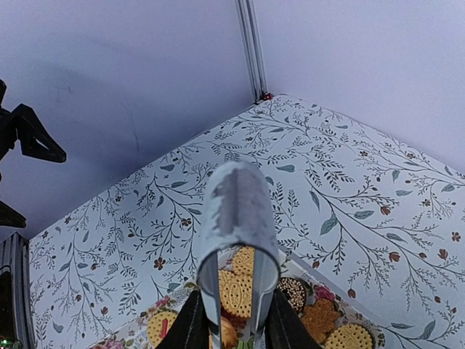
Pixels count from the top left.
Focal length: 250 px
I'm the arm. In my wrist camera, how far is the round golden cookie near (349, 336) above or below where I'm pointing? Roughly is fine. Write numbers in words. down by fourteen centimetres
I'm the arm. In my wrist camera, how far is the floral tray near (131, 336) above or below where I'm pointing? Roughly is fine. Write numbers in words. down by nineteen centimetres
State the lateral offset of the round golden cookie near (349, 336) with respect to the gripper tips. Roughly is fine. Write numbers in words. right by eleven centimetres
What left-right shift would put the TCP in line with the floral tray? Roughly is fine. Write numbers in words. left by twelve centimetres
